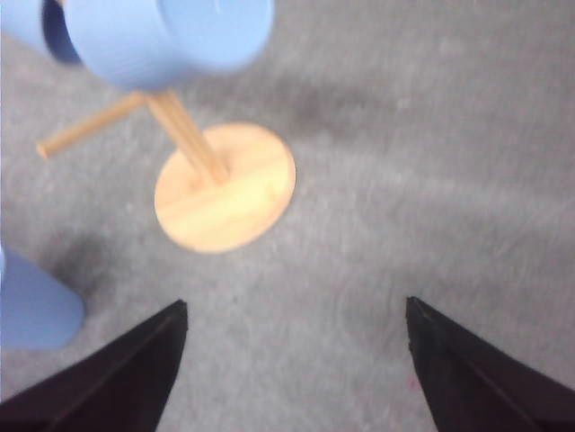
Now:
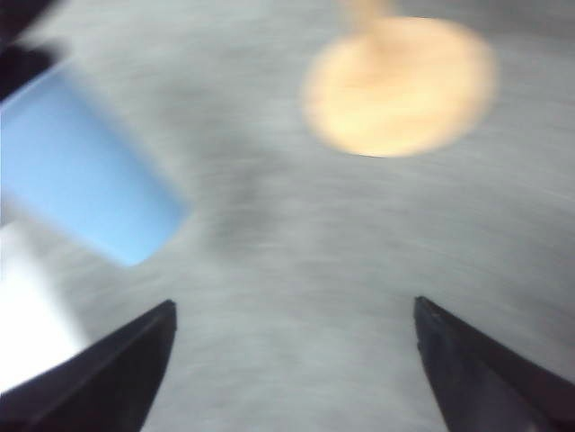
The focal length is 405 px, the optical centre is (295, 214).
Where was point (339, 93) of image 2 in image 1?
[172, 198]
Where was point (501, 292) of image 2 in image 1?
[320, 355]
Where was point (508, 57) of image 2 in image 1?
[302, 152]
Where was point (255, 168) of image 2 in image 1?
[104, 280]
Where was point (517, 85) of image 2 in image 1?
[311, 176]
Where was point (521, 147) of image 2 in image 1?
[320, 228]
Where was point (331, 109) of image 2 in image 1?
[167, 214]
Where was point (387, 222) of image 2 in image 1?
[229, 312]
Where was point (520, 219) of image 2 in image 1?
[326, 290]
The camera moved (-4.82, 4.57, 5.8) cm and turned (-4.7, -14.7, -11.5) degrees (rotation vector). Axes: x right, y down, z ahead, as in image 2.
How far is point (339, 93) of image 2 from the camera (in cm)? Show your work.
Same point in image 1: (172, 198)
Lens distortion: small
Without the rotation = (172, 198) rotated by (4.7, 14.7, 11.5) degrees = (287, 153)
Parallax in y = 153 − 93 = 60 px
Pixels from centre = 153 − 214 = -61 px
Depth = (focal length × move down − pixels from centre × move ahead) / parallax = (405 × 4.57 − (-61) × 5.8) / 60 = (1850.85 − (-353.8)) / 60 = 2204.65 / 60 = 36.7 cm
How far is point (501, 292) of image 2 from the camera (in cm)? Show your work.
Same point in image 1: (320, 355)
Lens distortion: small
Without the rotation = (320, 355) rotated by (4.7, 14.7, 11.5) degrees = (399, 336)
Parallax in x = 399 − 501 = -102 px
Pixels from centre = 399 − 295 = 104 px
Depth = (focal length × move right − pixels from centre × move ahead) / parallax = (405 × (-4.82) − 104 × 5.8) / (-102) = (-1952.1 − 603.2) / (-102) = -2555.3 / (-102) = 25.1 cm
